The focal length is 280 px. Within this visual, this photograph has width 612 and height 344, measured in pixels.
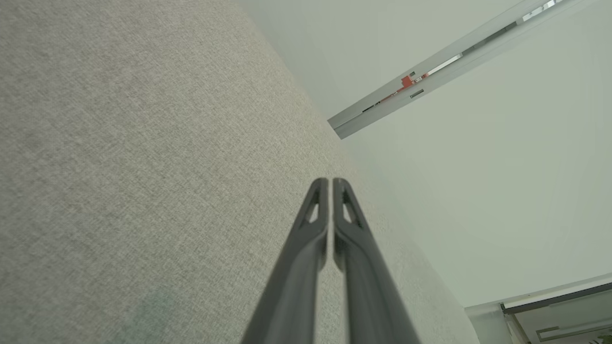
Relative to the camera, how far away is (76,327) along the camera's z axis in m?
0.120

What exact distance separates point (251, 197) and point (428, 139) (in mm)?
663

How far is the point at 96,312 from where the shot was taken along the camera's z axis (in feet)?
0.416

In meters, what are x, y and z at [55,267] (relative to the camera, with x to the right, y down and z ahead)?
(-0.109, 0.042, 0.123)

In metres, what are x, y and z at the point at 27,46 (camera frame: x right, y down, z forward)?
(-0.147, -0.067, 0.147)

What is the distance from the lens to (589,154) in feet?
2.262

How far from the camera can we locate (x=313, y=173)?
0.312 m

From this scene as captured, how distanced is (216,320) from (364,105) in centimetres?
66.6

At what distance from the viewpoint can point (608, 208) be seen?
0.767 metres

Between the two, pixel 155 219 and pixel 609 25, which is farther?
pixel 609 25

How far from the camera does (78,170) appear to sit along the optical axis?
143 millimetres

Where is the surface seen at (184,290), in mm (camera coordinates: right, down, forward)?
(-68, 66, 158)

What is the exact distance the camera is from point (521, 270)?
973 millimetres

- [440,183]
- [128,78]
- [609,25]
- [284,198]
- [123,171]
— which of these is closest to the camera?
[123,171]

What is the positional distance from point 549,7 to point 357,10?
40.1cm

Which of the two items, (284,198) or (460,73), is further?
(460,73)

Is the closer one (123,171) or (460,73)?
(123,171)

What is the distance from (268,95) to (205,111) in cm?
10.4

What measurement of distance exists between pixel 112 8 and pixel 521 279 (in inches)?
53.33

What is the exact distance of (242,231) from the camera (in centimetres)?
20.2

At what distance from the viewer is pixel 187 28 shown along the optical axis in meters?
0.256

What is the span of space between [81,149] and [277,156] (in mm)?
153

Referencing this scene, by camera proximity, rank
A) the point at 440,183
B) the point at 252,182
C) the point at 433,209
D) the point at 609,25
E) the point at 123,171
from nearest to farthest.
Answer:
the point at 123,171 → the point at 252,182 → the point at 609,25 → the point at 440,183 → the point at 433,209
